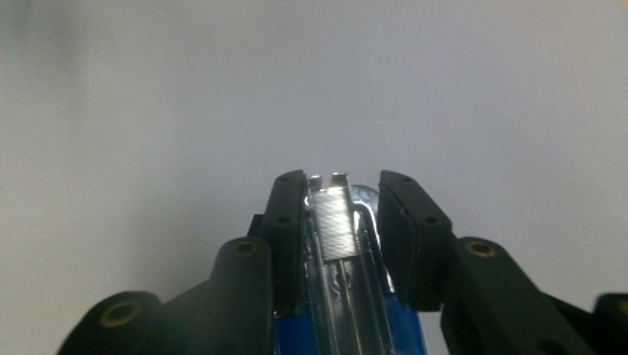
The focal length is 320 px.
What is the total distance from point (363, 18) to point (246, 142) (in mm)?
111

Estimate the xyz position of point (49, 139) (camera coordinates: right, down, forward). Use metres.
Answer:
(-0.137, -0.019, 0.166)

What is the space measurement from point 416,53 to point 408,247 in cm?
15.0

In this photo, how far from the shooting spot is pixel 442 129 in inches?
6.63

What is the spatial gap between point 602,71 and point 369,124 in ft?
0.462

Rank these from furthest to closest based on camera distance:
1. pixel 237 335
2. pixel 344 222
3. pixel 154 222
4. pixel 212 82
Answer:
1. pixel 212 82
2. pixel 154 222
3. pixel 344 222
4. pixel 237 335

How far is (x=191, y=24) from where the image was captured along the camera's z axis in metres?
0.199

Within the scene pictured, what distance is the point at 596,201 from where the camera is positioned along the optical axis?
152 millimetres

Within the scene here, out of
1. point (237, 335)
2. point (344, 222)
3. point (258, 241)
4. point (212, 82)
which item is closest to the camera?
point (237, 335)

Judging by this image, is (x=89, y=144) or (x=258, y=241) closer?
(x=258, y=241)

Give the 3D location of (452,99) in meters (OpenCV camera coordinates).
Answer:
(0.076, -0.042, 0.176)

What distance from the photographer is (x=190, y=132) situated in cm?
16.8

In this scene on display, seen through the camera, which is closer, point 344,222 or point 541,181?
point 344,222

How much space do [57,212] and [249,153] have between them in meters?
0.094

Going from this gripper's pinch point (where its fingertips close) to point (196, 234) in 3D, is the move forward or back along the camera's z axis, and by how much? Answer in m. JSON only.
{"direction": "forward", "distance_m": 0.033}

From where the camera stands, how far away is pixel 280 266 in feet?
0.236

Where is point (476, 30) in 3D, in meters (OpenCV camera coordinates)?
(0.100, -0.091, 0.197)

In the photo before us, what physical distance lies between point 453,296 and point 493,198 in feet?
0.343

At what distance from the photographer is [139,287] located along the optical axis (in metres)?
0.137

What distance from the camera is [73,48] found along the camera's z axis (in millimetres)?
192

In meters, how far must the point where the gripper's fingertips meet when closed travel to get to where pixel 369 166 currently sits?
0.052

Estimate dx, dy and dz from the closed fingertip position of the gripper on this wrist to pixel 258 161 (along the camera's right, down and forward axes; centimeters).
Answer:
(-3.6, -1.4, 4.8)

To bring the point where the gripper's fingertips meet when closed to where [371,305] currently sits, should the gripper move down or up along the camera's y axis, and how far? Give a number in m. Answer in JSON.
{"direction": "down", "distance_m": 0.036}

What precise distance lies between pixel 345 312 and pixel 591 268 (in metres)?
0.116

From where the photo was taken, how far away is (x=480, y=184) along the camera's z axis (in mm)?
156

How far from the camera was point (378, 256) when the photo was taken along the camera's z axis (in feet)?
0.311

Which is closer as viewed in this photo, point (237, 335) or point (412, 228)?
point (237, 335)
